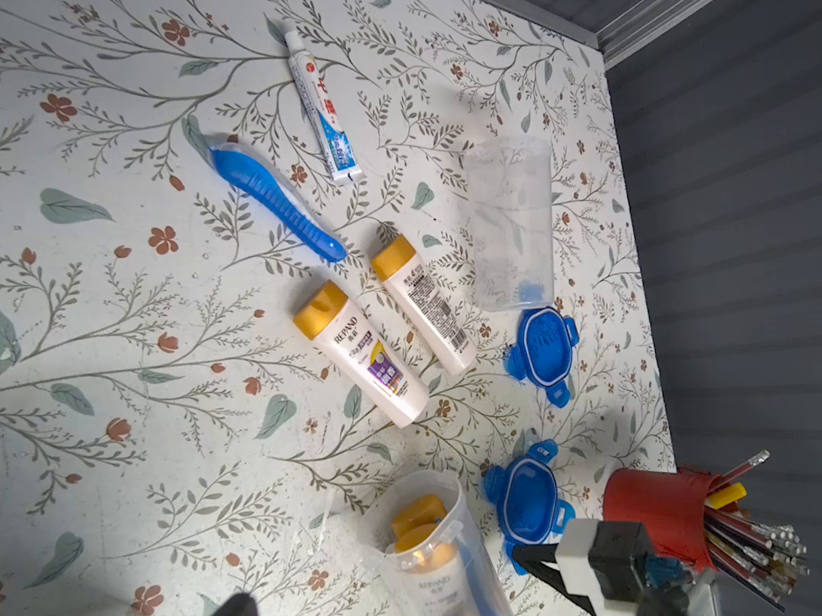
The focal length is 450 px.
Point to a round blue clip lid. Answer "null" if you can't see it.
Answer:
x=527, y=499
At which pixel can you see a white-and-blue toothpaste tube, and how far away, in cm? Answer "null" if you can't see it.
Answer:
x=320, y=107, 33.8 cm
